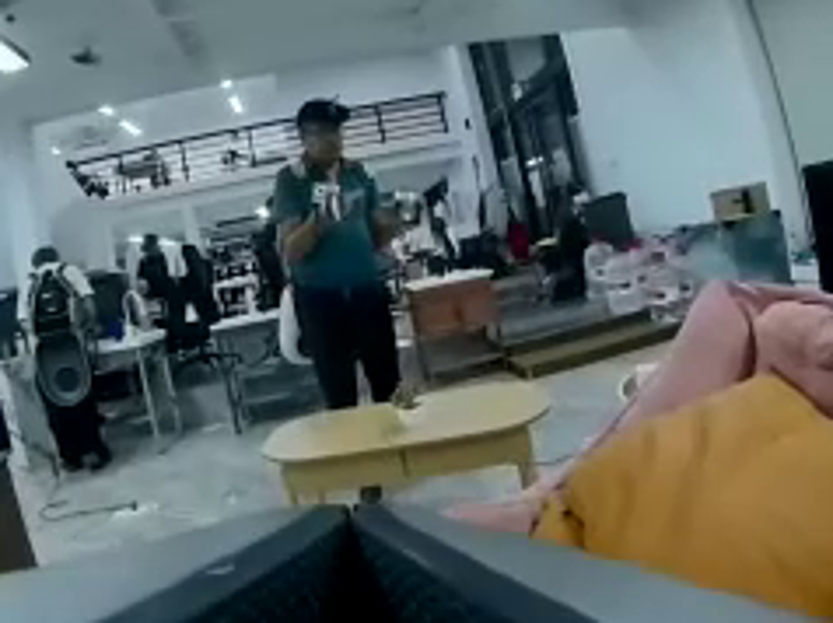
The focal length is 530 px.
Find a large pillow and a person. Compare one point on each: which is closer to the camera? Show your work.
Large pillow: pixel (789, 505), depth ≈ 39.5 cm
Person: pixel (337, 260), depth ≈ 221.9 cm
Depths: 39.5 < 221.9
Closer to the camera: large pillow
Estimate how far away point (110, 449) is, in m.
3.570
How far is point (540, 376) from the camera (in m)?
3.461
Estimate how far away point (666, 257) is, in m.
3.753
